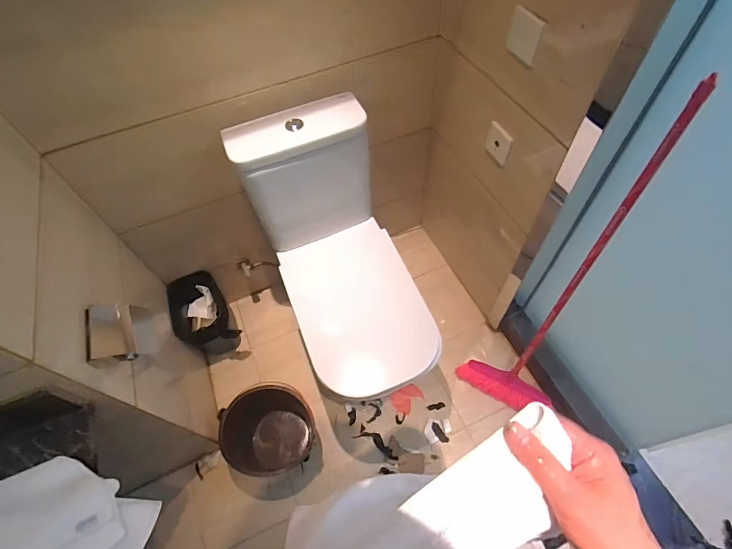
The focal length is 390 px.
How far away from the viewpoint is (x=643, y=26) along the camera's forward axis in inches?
21.90

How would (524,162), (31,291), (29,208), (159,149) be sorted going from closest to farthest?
1. (31,291)
2. (29,208)
3. (524,162)
4. (159,149)

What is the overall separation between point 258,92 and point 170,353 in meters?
0.88

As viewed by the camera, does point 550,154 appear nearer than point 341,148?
Yes

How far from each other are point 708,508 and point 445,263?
3.499 ft

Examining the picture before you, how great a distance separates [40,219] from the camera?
0.80 meters

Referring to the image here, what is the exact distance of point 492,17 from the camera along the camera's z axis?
2.727 ft

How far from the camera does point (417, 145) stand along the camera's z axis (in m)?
1.39

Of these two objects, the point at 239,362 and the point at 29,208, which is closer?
the point at 29,208

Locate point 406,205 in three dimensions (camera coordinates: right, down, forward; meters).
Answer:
(0.170, -0.287, 1.618)

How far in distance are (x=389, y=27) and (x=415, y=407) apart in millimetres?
1199

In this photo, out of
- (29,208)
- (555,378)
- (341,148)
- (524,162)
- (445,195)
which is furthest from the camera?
(445,195)

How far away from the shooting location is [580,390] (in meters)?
1.18

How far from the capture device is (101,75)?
939 millimetres

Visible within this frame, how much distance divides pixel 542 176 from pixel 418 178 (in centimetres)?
67.6

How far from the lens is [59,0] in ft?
2.68

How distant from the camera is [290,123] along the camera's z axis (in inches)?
37.61

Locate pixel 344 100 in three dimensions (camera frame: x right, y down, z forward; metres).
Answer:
(-0.054, -0.438, 0.978)

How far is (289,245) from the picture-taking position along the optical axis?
123.1 centimetres

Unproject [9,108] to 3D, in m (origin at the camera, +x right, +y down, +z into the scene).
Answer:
(-0.733, -0.342, 0.800)

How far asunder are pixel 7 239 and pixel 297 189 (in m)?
0.61

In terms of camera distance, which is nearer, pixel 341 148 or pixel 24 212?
pixel 24 212

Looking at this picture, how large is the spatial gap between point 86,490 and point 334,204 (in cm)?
85.3
